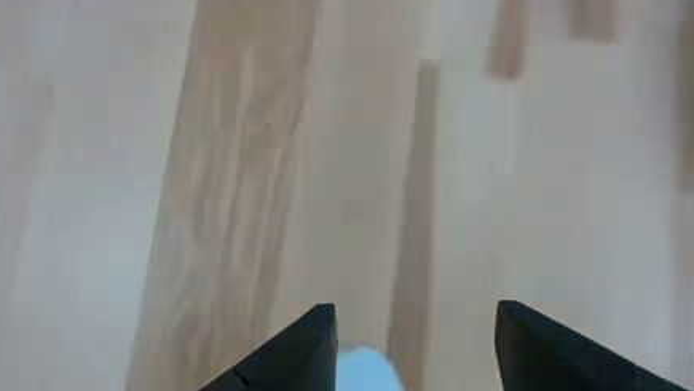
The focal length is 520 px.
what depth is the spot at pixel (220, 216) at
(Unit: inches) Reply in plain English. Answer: 7.7 in.
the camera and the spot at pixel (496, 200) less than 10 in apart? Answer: Yes
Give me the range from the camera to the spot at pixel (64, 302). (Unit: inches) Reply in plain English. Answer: That's 7.3 in.
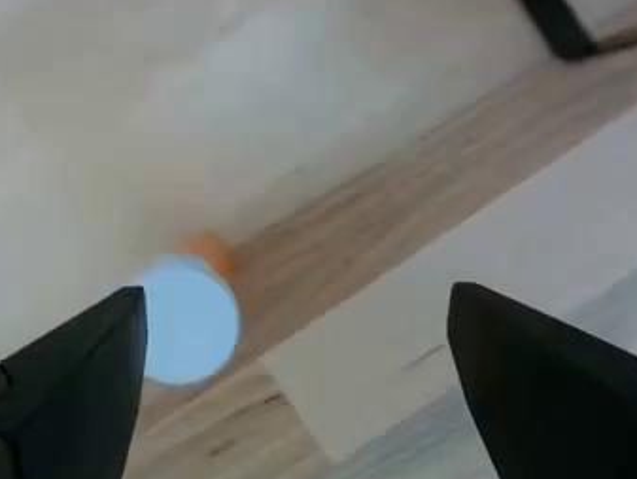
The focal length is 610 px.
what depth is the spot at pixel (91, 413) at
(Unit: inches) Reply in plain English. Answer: 3.0 in.
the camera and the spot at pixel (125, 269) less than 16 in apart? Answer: Yes
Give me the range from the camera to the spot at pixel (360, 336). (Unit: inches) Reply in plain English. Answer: That's 8.0 in.
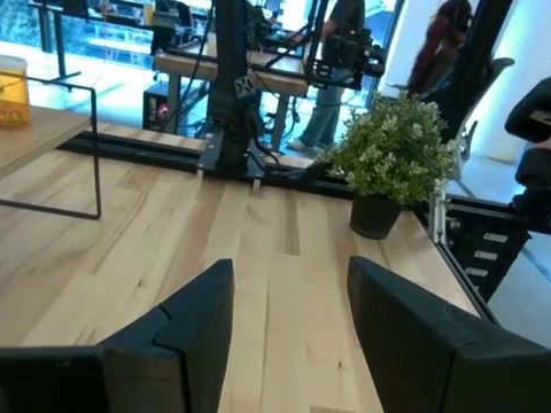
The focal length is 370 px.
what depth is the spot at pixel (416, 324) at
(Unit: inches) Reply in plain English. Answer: 2.7 in.
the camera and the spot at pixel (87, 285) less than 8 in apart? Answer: No
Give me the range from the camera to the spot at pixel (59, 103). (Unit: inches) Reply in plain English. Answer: That's 125.0 in.
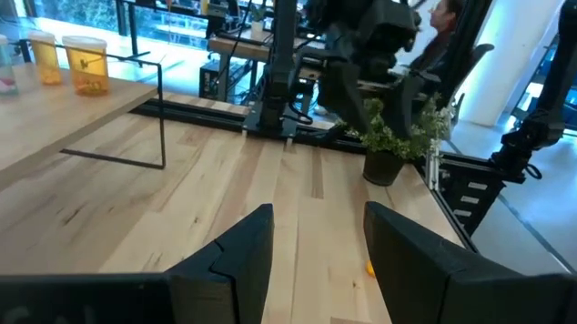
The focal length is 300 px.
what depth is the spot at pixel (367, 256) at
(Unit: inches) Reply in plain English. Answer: 16.4 in.
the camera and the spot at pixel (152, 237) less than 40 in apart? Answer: Yes
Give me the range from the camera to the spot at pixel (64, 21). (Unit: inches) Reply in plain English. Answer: That's 154.1 in.
